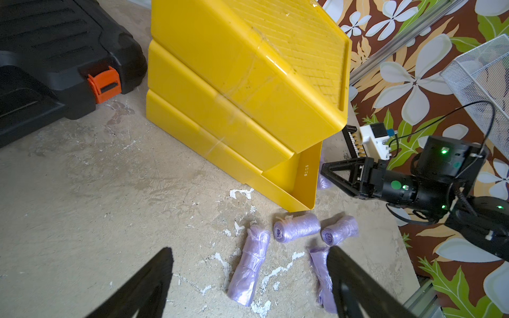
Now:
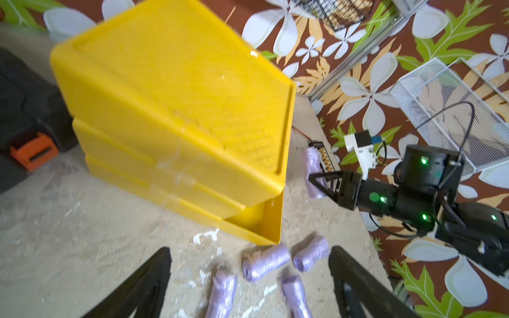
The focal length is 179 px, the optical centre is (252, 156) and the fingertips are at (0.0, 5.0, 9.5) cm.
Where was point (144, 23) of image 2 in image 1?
out of view
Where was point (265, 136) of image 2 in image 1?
[326, 77]
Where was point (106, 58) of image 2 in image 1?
out of view
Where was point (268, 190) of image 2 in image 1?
[329, 125]
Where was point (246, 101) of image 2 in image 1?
[308, 42]
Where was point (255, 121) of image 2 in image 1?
[316, 61]
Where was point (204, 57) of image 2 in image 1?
out of view
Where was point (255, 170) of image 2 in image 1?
[319, 101]
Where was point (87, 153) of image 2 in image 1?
[150, 88]
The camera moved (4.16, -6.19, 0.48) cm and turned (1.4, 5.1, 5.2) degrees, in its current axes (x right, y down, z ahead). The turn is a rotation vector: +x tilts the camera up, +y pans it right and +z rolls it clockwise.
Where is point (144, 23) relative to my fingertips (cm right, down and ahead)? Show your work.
Same point in image 1: out of view, so can't triangulate
Depth ≈ 16.9 cm
Right of the camera ≈ -10.2 cm
Down from the camera ≈ -11.8 cm
From the fingertips = (right, down, depth) - fingertips = (-10.2, -11.8, 16.9) - (0.0, 5.0, 9.5) = (-10.2, -16.8, 7.4) cm
Would the fingertips close on that exact spot? no
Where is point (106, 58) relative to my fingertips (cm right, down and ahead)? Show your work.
Same point in image 1: out of view, so can't triangulate
Depth ≈ 13.5 cm
Right of the camera ≈ -11.1 cm
Down from the camera ≈ -7.0 cm
From the fingertips = (right, down, depth) - fingertips = (-11.1, -7.0, 13.5) - (0.0, 5.0, 9.5) = (-11.1, -12.0, 4.0) cm
Would the fingertips close on that exact spot? no
